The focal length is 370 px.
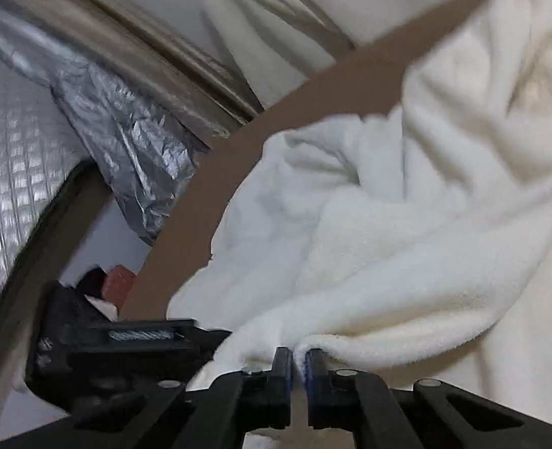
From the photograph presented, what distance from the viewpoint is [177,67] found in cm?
145.3

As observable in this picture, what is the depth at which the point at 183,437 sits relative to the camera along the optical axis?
0.063 metres

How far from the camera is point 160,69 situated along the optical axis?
1382mm

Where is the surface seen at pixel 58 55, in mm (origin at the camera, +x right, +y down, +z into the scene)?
(-822, -661, 1161)

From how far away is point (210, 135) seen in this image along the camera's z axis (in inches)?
58.21

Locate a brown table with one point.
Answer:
(198, 203)

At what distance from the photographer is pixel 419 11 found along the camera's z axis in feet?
2.489

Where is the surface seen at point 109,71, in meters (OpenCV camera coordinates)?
(-0.649, -0.610, 1.288)

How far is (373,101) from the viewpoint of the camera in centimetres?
47.9

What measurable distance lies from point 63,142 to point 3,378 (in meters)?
0.773

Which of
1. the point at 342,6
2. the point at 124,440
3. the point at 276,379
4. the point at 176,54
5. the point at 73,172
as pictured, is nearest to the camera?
the point at 124,440

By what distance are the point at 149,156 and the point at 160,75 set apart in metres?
0.335

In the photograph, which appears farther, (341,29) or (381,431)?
(341,29)

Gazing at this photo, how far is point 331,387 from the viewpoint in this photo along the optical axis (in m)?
0.094

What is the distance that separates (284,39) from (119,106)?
0.700 meters

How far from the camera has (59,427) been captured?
6.1 cm

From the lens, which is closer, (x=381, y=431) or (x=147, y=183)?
(x=381, y=431)

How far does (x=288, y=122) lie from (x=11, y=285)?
1002 millimetres

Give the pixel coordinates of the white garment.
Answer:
(453, 223)
